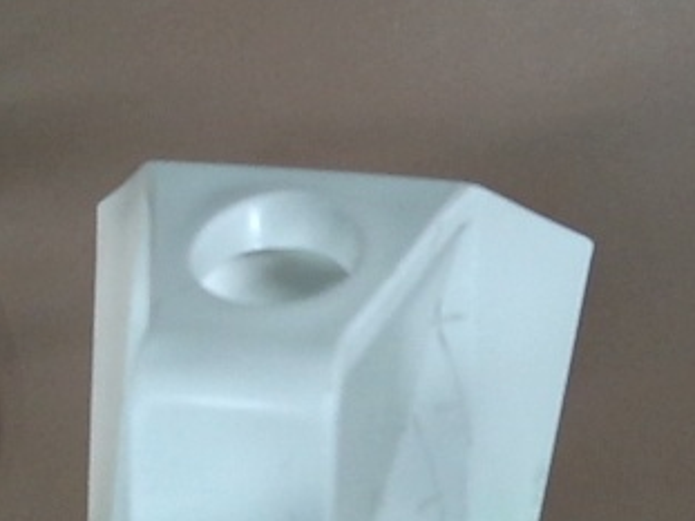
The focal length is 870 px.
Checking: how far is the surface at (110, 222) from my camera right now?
It's roughly 13.0 centimeters from the lens.
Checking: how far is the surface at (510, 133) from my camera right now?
It's roughly 42.1 centimeters from the lens.
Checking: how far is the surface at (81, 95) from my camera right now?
It's roughly 38.0 centimeters from the lens.
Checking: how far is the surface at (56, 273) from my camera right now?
It's roughly 38.7 centimeters from the lens.
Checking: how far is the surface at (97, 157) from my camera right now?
It's roughly 38.5 centimeters from the lens.
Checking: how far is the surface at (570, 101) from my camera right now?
It's roughly 42.5 centimeters from the lens.
